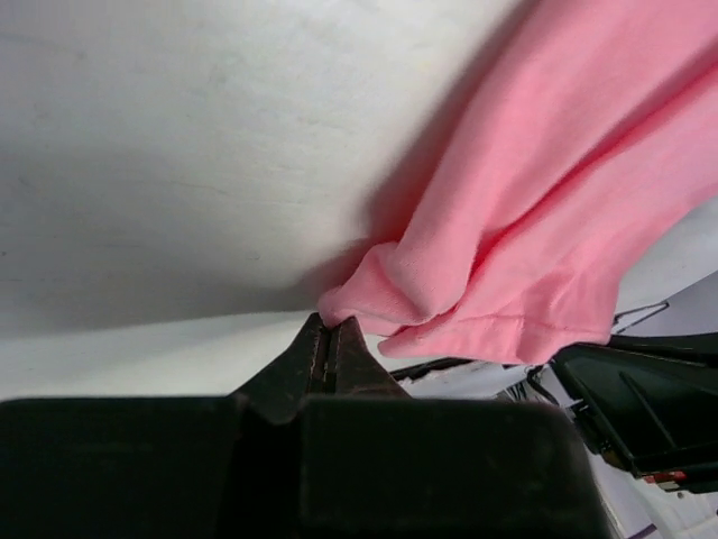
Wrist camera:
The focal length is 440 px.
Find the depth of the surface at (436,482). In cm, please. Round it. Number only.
3
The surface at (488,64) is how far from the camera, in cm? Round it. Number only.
9
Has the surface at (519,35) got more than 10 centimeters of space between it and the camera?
nope
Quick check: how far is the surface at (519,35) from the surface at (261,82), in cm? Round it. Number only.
5
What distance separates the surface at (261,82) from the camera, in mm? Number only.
69
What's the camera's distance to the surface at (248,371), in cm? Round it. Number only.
18
